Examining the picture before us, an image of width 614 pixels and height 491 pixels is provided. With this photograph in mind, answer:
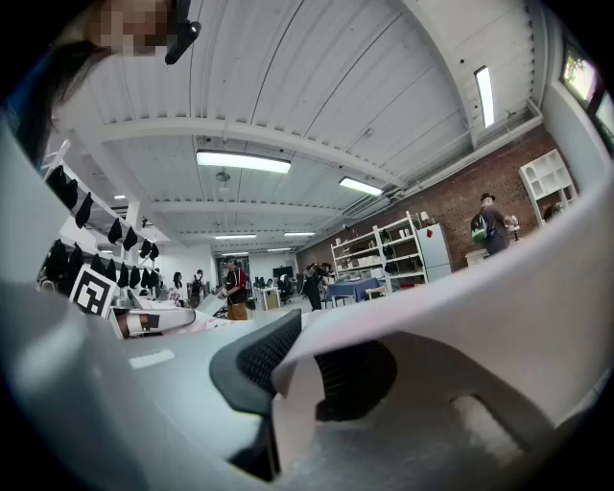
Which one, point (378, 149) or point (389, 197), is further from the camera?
point (389, 197)

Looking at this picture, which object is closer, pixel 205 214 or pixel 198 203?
pixel 198 203

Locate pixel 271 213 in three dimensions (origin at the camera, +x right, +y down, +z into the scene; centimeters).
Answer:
(-97.1, -70.2, 381.9)

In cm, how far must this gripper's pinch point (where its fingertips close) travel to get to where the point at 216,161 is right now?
193.3

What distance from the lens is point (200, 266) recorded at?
408.7 centimetres

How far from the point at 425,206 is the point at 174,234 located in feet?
22.340

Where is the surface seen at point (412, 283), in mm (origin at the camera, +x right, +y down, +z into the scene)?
(2546, 1081, 3022)

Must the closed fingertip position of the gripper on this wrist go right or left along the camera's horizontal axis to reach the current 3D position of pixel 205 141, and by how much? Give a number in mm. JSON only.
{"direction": "left", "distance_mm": 1291}

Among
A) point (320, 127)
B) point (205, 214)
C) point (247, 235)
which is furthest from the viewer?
point (247, 235)

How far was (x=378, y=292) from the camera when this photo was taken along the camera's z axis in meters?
2.026

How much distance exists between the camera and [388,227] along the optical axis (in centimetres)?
328.1

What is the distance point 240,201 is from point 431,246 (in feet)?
13.648

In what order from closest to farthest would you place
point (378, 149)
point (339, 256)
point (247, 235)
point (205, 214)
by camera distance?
point (378, 149) < point (205, 214) < point (247, 235) < point (339, 256)

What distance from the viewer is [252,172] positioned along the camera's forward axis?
2.215m

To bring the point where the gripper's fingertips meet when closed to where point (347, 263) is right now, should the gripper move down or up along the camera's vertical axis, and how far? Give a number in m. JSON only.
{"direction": "down", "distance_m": 0.727}

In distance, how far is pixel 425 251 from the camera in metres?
2.510

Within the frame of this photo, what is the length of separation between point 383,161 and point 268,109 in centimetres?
218.1

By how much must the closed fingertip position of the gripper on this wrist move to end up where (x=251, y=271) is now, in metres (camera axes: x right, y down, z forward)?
(-1.876, 1.044, 4.519)

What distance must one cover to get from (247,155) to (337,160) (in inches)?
51.54

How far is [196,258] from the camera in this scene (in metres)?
4.062

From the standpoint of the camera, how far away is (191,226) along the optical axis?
11.605 ft

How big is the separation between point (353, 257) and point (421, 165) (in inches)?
125.03

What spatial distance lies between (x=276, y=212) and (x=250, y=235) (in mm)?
1248

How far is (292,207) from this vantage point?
3644 millimetres

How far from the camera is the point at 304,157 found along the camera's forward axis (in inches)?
83.49

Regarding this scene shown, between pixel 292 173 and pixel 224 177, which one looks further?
pixel 292 173

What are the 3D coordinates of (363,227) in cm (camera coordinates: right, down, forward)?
(183.7, -38.4, 463.6)
